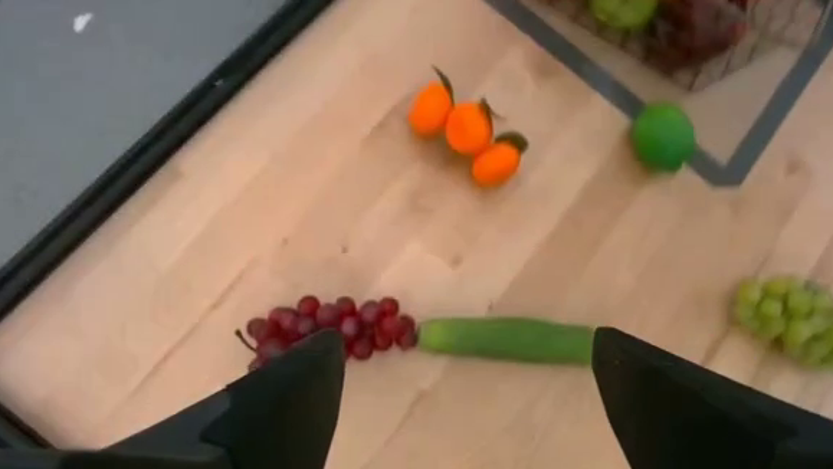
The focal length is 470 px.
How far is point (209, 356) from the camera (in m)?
0.38
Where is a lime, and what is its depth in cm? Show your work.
Location: (663, 128)
Opposite edges: (663, 104), (663, 170)
Span in the image = 170 - 104 = 66 px
True span: about 6.0 cm
Depth = focal length * true span / span in the image = 470 * 6.0 / 66 = 42.7 cm
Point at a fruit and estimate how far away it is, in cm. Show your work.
Location: (468, 127)
Opposite edges: (468, 102), (468, 154)
Span in the image = 154 - 102 = 52 px
True span: about 4.2 cm
Depth = focal length * true span / span in the image = 470 * 4.2 / 52 = 38.0 cm
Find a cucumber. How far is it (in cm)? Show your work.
Location: (530, 340)
Opposite edges: (504, 358), (507, 318)
Span in the image = sqrt((507 - 504)^2 + (358 - 318)^2) = 40 px
True span: about 3.3 cm
Depth = focal length * true span / span in the image = 470 * 3.3 / 40 = 38.8 cm
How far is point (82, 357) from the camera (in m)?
0.37
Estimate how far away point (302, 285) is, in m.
0.40
